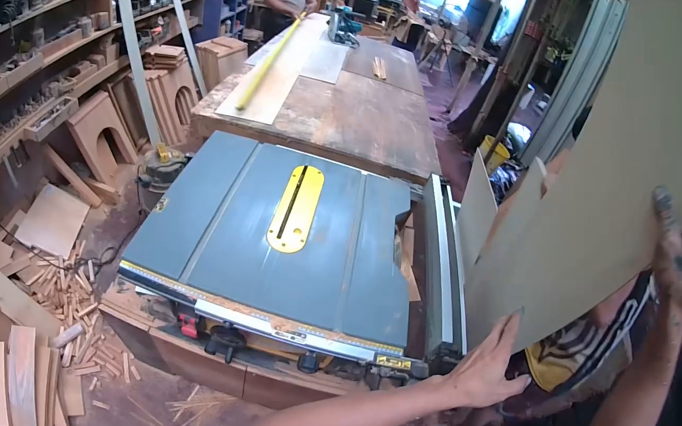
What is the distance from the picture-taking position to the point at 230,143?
986 millimetres

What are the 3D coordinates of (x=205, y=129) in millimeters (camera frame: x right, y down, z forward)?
(-487, -310, 1089)

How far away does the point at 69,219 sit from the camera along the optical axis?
144.5cm

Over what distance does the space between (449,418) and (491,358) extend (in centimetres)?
129.5

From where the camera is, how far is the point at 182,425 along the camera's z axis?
104.6 cm

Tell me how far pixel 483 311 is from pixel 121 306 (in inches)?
40.04

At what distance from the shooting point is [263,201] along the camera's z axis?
0.838 metres

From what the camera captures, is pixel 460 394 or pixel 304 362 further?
pixel 304 362

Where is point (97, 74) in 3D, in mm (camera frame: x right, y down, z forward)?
(-1385, -834, 1371)

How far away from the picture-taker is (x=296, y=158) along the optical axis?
3.294 ft

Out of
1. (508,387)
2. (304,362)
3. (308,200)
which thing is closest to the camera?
(508,387)

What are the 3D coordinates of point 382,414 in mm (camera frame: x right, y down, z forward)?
(57, 246, 344)

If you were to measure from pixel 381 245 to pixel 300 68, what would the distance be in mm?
1166

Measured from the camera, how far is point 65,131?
1.387 metres

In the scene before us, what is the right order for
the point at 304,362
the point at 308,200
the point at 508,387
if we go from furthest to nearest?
the point at 308,200 > the point at 304,362 > the point at 508,387

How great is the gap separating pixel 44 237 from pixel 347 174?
167.4 cm

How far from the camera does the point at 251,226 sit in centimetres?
77.4

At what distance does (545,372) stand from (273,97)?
1.425 meters

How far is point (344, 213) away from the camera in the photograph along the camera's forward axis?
2.950 feet

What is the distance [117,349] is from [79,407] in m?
0.368

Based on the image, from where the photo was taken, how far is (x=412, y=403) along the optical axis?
0.349m

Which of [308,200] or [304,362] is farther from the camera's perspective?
[308,200]
